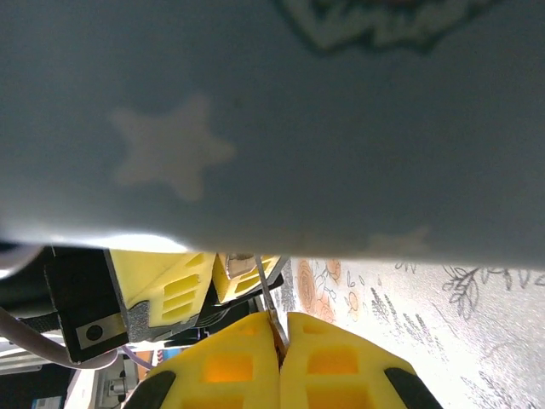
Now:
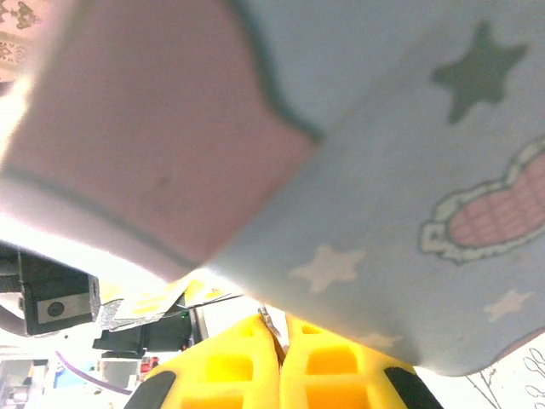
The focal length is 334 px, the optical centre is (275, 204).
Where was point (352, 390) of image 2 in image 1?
moved
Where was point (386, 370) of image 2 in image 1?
on the gripper
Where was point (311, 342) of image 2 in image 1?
moved
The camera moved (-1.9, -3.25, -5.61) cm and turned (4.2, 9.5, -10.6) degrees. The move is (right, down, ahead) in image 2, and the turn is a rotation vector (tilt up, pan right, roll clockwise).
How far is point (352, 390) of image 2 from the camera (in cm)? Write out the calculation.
Match in image 1: it moved, so can't triangulate
Estimated depth ~ 5.9 cm
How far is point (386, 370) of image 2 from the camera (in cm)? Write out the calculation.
Match in image 1: it moves with the camera, so can't triangulate
Estimated depth ~ 6.2 cm
